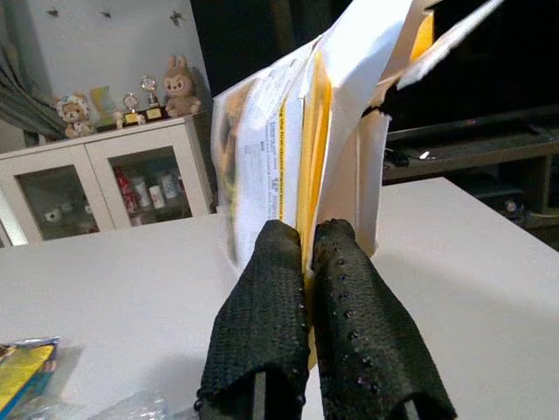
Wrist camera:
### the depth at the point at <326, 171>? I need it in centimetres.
The point at <326, 171> sits about 9.0 centimetres away.

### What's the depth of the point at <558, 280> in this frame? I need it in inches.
Close to 13.5 inches.

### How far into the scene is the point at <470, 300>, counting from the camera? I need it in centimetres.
It's about 34.0 centimetres away.

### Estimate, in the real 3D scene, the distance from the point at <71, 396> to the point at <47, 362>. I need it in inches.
Just about 1.9 inches.

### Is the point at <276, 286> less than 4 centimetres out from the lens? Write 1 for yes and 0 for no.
0

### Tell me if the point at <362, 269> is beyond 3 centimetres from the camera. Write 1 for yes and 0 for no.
1

